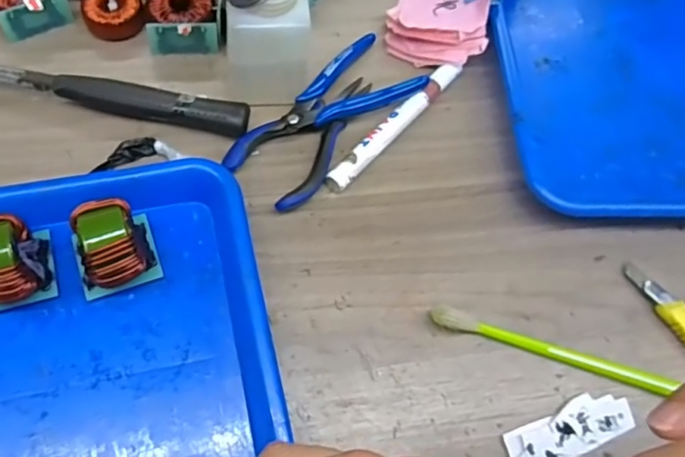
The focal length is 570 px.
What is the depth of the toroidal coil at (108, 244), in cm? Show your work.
Edge pixels: (103, 199), (124, 287)
Physical size across the line of sight ≈ 5.3 cm
Apparent size = √((124 - 103)² + (287 - 199)²) = 90 px
Depth = focal length · physical size / apparent size = 570 · 5.3 / 90 = 33.6 cm
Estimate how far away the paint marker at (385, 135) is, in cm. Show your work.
Edge pixels: (329, 188), (455, 65)
Physical size across the line of sight ≈ 12.6 cm
Apparent size = √((455 - 329)² + (188 - 65)²) = 176 px
Depth = focal length · physical size / apparent size = 570 · 12.6 / 176 = 40.8 cm
